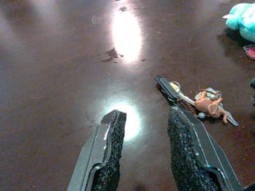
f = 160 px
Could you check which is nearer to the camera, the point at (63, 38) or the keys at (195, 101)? keys at (195, 101)
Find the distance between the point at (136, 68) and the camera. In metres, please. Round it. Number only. 0.23
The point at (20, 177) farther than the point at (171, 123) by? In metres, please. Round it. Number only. 0.05
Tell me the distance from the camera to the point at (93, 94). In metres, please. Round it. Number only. 0.21
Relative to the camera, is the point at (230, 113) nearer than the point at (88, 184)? No
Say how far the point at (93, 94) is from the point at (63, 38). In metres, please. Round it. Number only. 0.16
